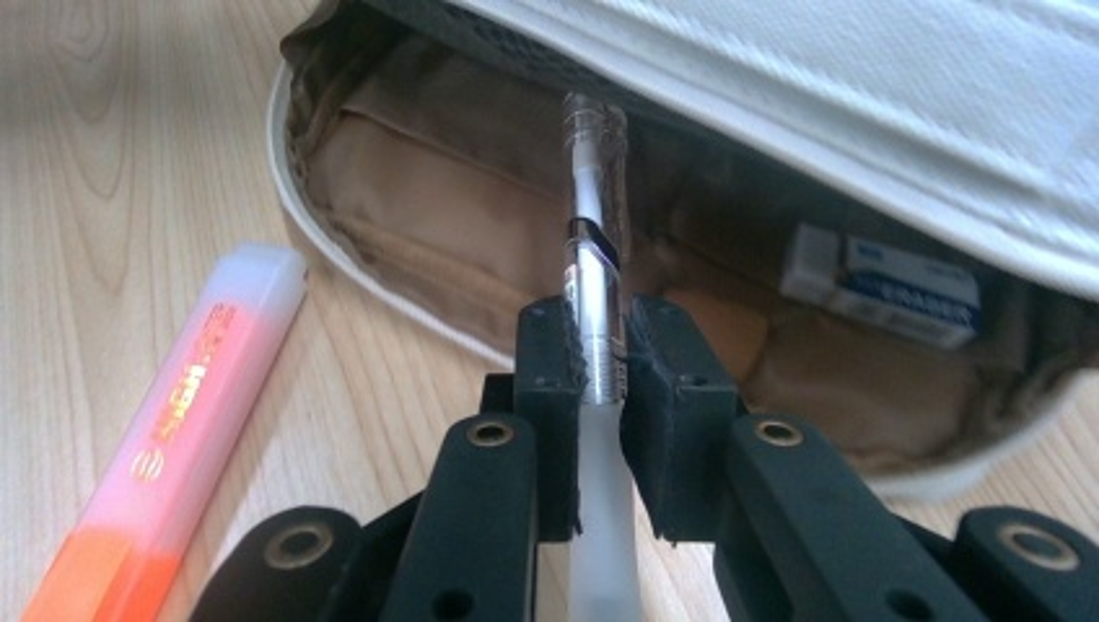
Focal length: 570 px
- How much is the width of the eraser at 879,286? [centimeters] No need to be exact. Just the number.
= 2
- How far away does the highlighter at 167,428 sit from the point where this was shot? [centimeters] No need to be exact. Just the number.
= 14
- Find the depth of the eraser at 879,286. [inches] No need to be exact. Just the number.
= 5
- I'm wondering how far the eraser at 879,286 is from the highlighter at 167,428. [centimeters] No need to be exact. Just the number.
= 18
